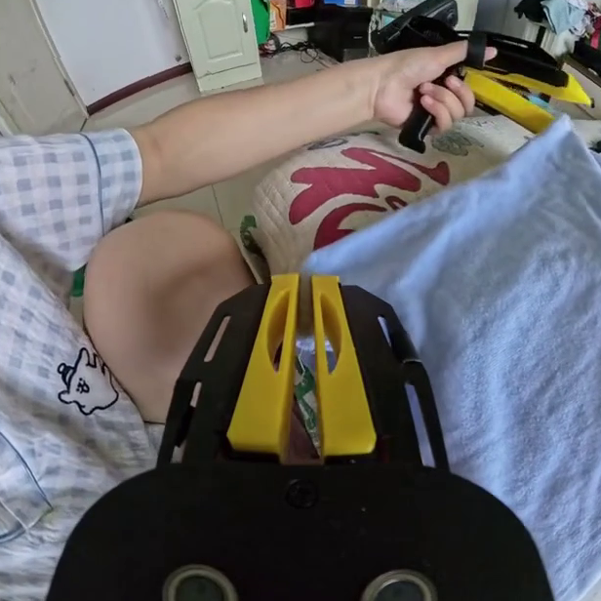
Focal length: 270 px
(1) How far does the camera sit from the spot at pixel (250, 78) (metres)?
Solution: 1.512 m
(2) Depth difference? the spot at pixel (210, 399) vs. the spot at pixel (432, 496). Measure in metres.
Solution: 0.026 m
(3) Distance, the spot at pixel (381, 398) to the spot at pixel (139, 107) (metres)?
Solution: 2.433 m
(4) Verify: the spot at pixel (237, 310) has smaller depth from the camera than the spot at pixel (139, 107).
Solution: yes
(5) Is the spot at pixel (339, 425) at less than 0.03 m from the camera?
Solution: no
